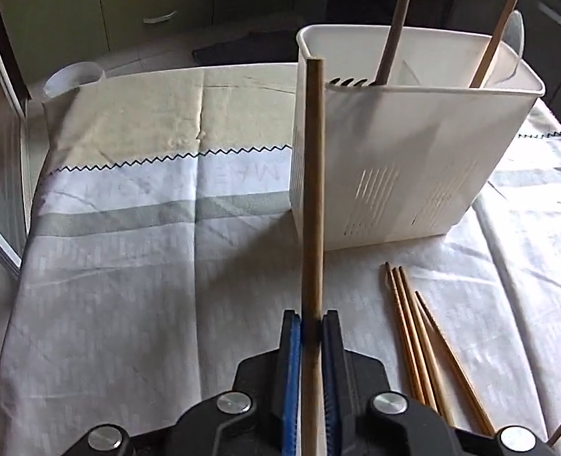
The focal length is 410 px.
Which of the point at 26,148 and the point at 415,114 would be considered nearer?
the point at 415,114

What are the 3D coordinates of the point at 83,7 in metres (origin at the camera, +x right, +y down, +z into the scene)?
(-0.792, -0.861, 1.315)

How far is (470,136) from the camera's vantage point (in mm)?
221

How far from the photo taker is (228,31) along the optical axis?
174.2cm

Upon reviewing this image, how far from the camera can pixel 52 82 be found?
1274 mm

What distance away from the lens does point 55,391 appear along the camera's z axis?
0.791 feet

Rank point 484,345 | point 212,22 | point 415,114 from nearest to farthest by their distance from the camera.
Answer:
point 415,114 → point 484,345 → point 212,22

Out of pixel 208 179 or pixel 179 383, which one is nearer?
pixel 179 383

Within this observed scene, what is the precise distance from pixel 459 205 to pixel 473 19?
0.94 metres

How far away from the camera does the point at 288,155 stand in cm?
37.2

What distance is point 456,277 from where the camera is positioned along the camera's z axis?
0.31m

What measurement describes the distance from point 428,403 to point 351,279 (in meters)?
0.11

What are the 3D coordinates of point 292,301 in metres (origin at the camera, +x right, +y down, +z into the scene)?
(0.008, 0.053, 0.292)

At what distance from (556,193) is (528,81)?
22.1 centimetres

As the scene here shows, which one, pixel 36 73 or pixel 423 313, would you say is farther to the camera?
pixel 36 73

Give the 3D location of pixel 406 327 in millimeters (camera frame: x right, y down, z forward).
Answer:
(90, 72, 280)

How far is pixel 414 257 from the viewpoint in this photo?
0.32 m

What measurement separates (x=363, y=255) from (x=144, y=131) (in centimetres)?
24.1

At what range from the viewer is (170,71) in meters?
0.44

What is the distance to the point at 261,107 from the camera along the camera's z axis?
412 mm

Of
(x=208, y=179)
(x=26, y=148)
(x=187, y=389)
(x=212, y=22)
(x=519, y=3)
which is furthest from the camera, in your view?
(x=212, y=22)

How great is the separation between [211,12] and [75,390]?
1.75 meters

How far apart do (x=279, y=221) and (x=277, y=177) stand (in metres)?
0.05
